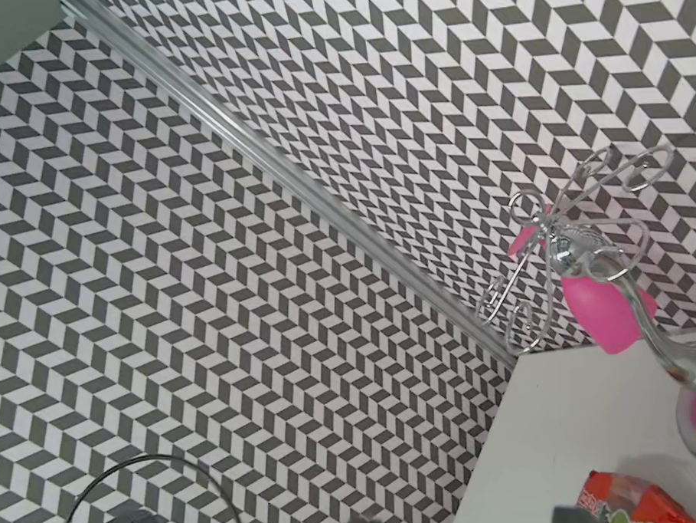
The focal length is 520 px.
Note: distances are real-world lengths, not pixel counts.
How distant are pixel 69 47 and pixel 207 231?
1.063 ft

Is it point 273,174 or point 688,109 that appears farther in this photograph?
point 273,174

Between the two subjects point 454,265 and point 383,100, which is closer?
point 383,100

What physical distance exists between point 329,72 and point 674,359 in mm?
495

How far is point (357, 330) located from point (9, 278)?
48.8 cm

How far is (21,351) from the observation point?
72.1 cm

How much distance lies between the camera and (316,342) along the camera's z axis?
861 millimetres

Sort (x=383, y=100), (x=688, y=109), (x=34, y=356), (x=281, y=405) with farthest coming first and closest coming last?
1. (x=281, y=405)
2. (x=34, y=356)
3. (x=383, y=100)
4. (x=688, y=109)

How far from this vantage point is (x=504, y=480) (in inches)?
30.18

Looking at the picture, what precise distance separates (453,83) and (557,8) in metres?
0.147

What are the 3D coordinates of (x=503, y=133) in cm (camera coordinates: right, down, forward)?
(18.3, -13.8, 56.9)

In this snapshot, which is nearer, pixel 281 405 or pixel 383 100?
pixel 383 100

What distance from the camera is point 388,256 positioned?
90.0 centimetres

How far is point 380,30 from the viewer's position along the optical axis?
1.811ft

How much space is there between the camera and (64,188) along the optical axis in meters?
0.775

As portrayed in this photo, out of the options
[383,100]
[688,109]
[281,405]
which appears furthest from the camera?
[281,405]

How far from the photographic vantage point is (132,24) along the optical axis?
0.802 meters

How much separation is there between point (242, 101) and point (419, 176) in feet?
0.995

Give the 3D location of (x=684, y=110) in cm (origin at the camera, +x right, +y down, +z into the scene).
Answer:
(31.1, -13.0, 42.9)

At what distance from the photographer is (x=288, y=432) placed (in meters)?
0.819

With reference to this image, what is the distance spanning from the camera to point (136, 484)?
0.729 meters

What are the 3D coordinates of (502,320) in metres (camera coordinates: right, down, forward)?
(0.280, 0.097, 0.888)

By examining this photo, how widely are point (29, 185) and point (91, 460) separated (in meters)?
0.352
